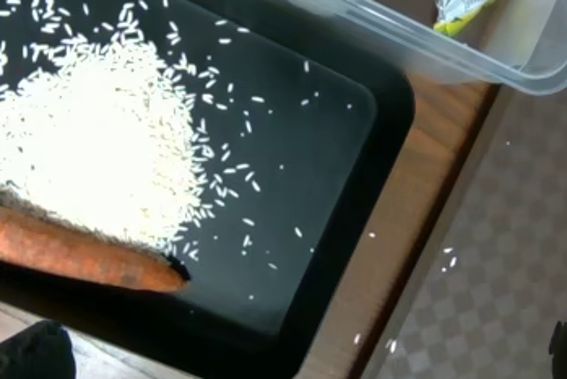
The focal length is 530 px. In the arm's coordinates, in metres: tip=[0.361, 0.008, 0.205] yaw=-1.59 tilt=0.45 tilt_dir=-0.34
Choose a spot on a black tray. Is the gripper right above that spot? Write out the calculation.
Black tray: at (231, 331)
Where the gripper would land: (251, 208)
Error right in the picture ~ -0.011 m
Error up in the picture ~ -0.071 m
Picture right, in the arm's axes = (cos(yaw), sin(yaw)) = (cos(-1.59), sin(-1.59)) = (-0.019, -1.000)
Picture up, in the arm's axes = (-sin(yaw), cos(yaw)) = (1.000, -0.019)
Move = error right * picture right + error up * picture up = -0.011 * (-0.019, -1.000) + (-0.071) * (1.000, -0.019) = (-0.071, 0.012) m
New position = tip + move = (0.361, 0.008) + (-0.071, 0.012) = (0.290, 0.020) m
Distance to move = sqrt((-0.071)**2 + 0.012**2) = 0.072 m
Lined up (within 0.02 m)? 0.072 >= 0.02, so no
